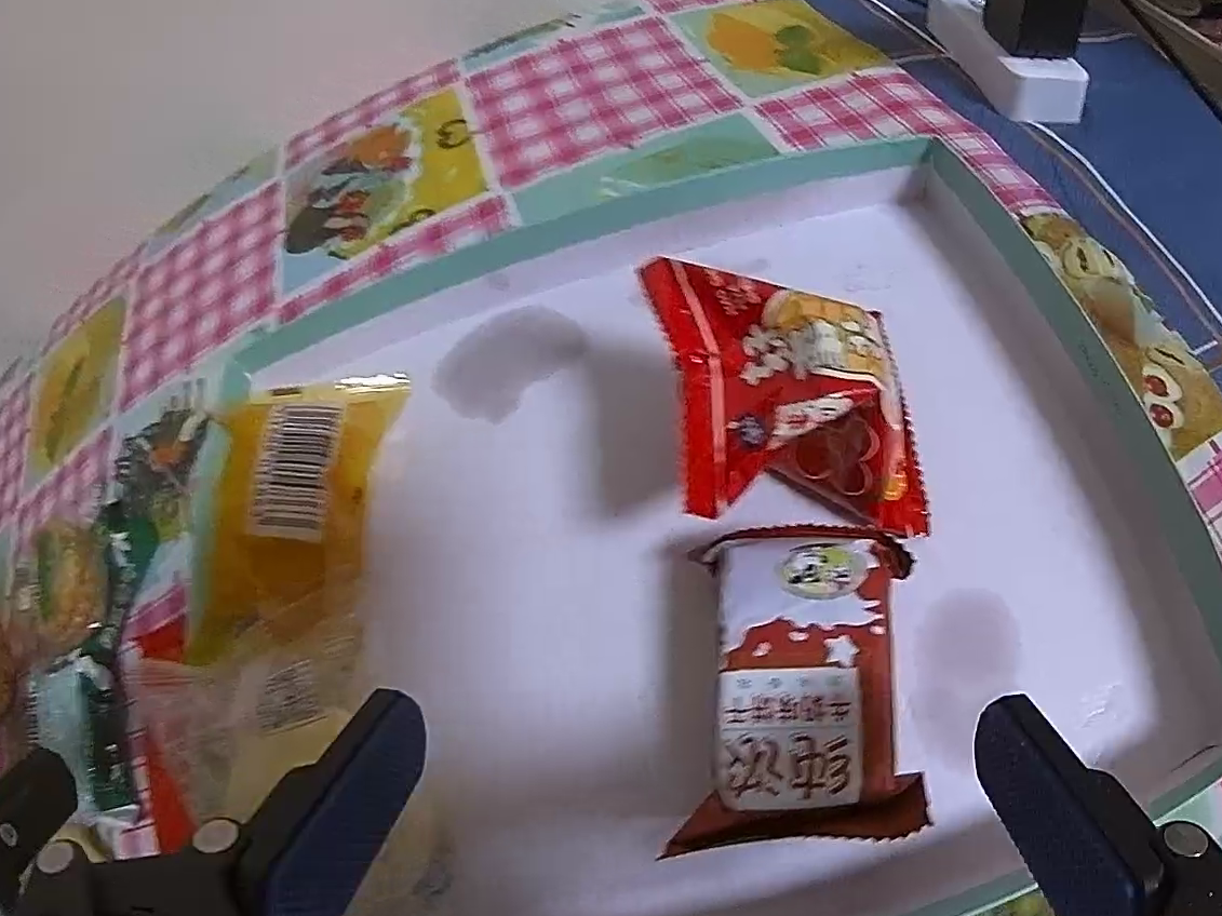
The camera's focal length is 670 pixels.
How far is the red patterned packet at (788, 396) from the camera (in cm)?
16.0
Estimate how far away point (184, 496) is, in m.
0.23
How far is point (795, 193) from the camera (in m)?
0.23
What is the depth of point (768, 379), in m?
0.15
